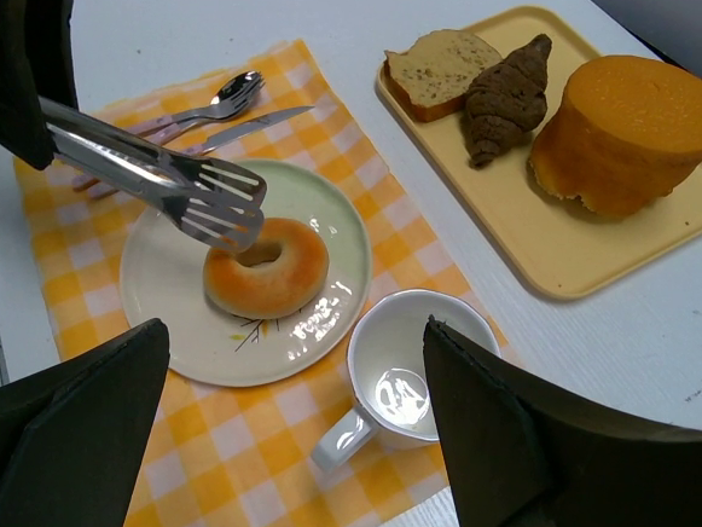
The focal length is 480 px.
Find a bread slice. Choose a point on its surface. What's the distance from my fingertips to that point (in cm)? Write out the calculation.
Where the fingertips would meet: at (295, 332), depth ≈ 14.9 cm
Bread slice: at (429, 77), depth ≈ 45.9 cm
Ahead = object depth − fingertip depth = 45.9 − 14.9 = 31.0 cm
Right of the fingertips ≈ 11.7 cm
Down from the fingertips ≈ -21.3 cm
Straight-line distance = √(ahead² + right² + down²) = √(31.0² + 11.7² + (-21.3)²) = 39.4 cm
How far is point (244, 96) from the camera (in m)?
0.468
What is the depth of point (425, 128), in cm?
46.0
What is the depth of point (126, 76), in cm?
51.6
